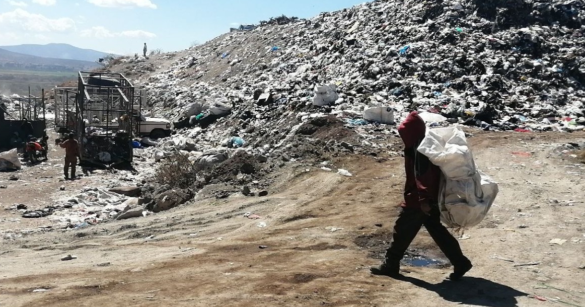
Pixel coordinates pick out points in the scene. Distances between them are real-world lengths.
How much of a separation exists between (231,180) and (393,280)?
204 inches

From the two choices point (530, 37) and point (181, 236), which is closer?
point (181, 236)

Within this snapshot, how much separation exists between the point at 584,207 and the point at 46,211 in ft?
26.9

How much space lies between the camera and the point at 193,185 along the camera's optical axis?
31.5 ft

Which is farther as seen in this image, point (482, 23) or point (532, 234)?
point (482, 23)

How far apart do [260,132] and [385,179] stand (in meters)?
7.04

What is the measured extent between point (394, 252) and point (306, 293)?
0.76 meters

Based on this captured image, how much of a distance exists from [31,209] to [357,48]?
1241 centimetres

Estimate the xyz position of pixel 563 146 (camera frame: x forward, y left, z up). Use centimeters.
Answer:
(997, -464, 12)

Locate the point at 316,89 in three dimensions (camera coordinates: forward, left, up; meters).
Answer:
(14.58, -0.61, 1.59)

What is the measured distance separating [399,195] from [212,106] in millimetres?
12367

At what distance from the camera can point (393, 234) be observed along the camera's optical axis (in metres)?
4.30

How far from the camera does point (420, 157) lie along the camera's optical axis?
161 inches

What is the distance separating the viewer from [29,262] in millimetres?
5753

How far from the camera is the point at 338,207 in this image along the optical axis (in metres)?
7.16

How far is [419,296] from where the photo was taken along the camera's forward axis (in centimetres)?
385

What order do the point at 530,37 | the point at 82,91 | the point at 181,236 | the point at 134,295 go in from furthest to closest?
the point at 530,37 > the point at 82,91 > the point at 181,236 > the point at 134,295

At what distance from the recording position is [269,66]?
75.0ft

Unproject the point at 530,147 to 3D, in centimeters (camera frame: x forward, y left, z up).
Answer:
(1047, -428, 10)

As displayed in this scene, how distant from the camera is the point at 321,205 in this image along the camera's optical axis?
7342mm

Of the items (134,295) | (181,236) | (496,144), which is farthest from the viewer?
(496,144)

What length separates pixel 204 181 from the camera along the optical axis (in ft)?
31.1
